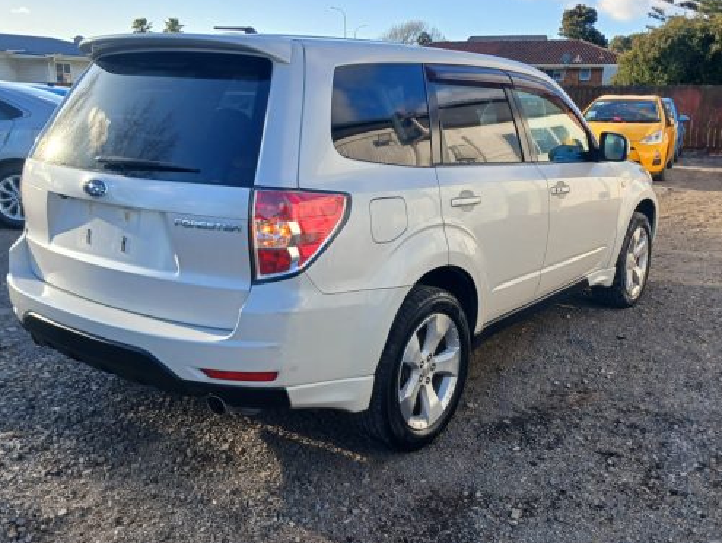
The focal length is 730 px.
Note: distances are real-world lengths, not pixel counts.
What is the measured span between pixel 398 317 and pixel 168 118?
4.22ft

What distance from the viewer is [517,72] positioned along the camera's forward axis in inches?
170

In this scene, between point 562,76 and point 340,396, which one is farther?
point 562,76

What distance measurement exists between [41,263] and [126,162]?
0.80m

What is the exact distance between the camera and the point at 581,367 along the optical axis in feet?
15.1

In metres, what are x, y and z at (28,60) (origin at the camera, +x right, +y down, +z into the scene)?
(-20.99, -13.32, 46.23)

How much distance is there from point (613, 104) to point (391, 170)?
13800 mm

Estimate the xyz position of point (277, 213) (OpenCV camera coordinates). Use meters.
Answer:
(-0.31, -0.21, 2.72)

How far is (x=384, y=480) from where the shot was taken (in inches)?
129

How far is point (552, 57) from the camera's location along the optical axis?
54.3 metres

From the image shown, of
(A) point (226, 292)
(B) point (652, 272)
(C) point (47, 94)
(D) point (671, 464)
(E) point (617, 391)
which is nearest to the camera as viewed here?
(A) point (226, 292)

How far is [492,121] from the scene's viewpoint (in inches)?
158

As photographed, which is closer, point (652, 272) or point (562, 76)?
point (652, 272)

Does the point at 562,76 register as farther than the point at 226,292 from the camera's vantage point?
Yes

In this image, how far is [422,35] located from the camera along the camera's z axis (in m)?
60.8

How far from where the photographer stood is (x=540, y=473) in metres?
3.35

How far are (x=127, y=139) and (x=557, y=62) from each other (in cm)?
5524

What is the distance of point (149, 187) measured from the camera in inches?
115

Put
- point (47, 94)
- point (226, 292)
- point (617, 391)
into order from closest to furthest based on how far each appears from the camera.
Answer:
1. point (226, 292)
2. point (617, 391)
3. point (47, 94)

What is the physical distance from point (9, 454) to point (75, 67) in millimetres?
50824

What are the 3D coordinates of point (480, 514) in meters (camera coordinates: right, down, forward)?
(0.49, 1.00, 3.05)

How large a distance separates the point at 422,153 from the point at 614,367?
83.2 inches

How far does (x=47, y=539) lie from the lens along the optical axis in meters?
2.82
